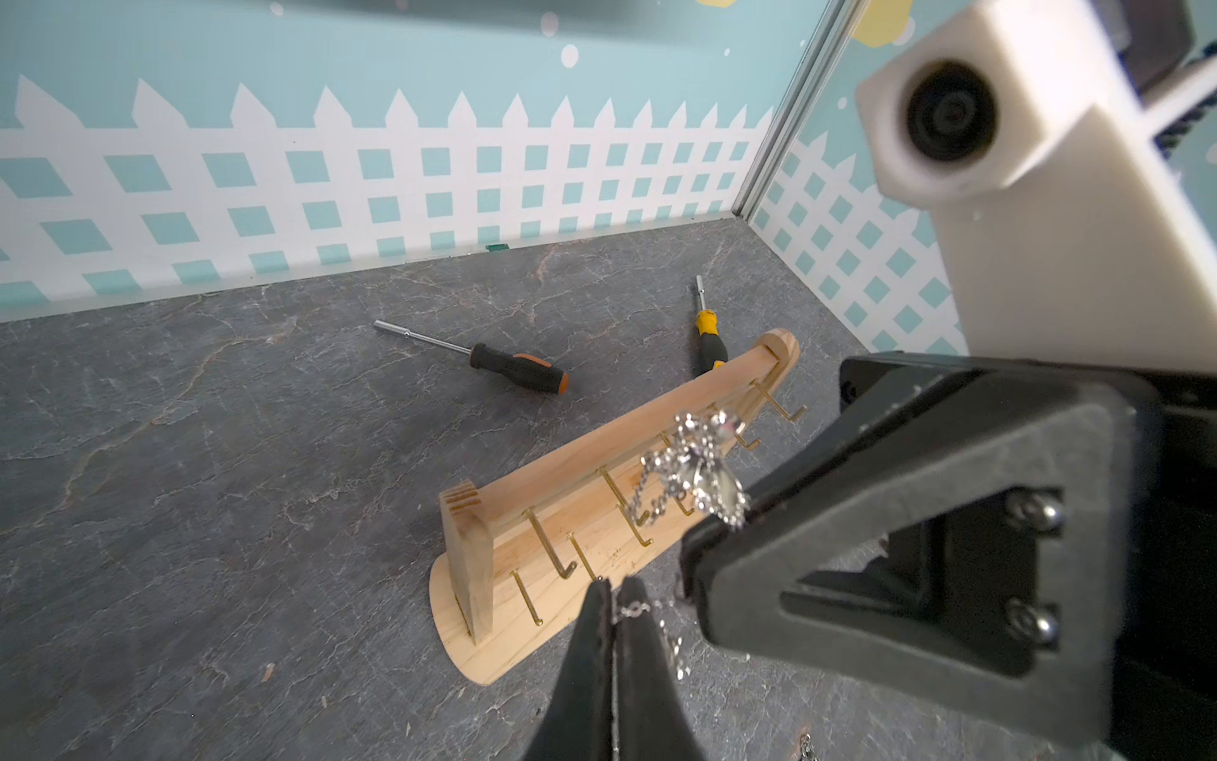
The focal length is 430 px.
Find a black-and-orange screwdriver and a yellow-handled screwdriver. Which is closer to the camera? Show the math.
Black-and-orange screwdriver: at (521, 368), depth ≈ 41.4 cm
Yellow-handled screwdriver: at (707, 323), depth ≈ 53.8 cm
Comparison: 41.4 < 53.8
Closer: black-and-orange screwdriver
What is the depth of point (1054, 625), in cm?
7.4
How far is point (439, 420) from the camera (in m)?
0.390
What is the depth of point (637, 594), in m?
0.089
